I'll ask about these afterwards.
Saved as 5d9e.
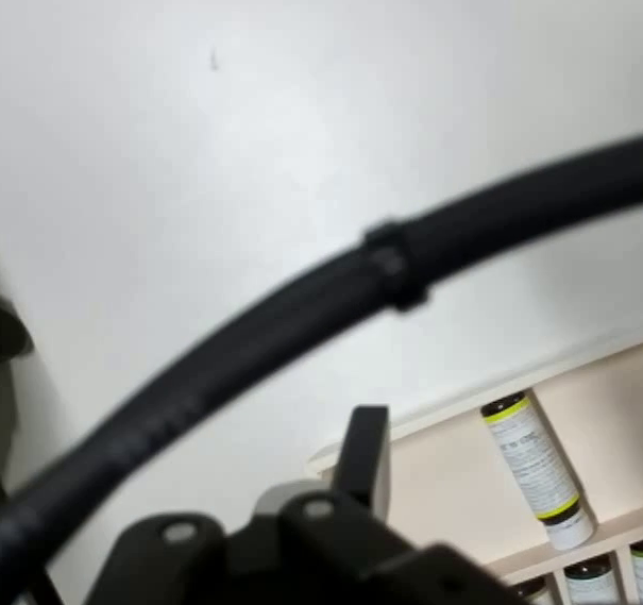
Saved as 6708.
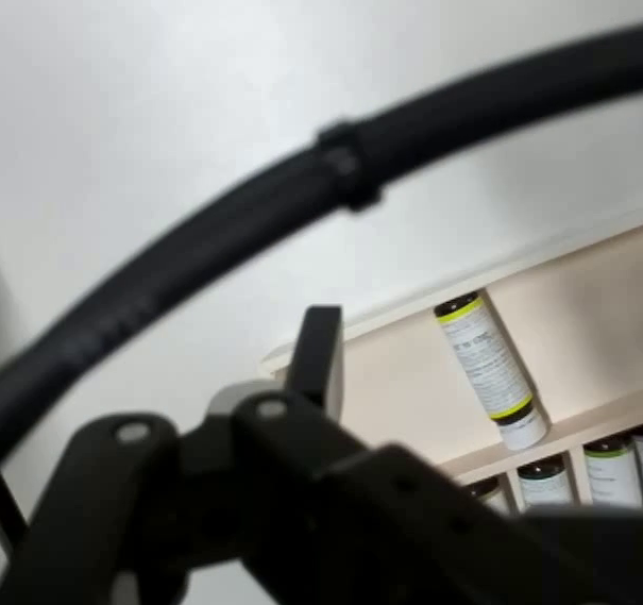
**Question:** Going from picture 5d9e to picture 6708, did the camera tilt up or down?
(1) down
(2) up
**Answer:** (1)

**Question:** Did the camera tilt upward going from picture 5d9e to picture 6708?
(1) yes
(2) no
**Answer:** (2)

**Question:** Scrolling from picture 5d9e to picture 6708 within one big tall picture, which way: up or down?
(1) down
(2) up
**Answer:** (1)

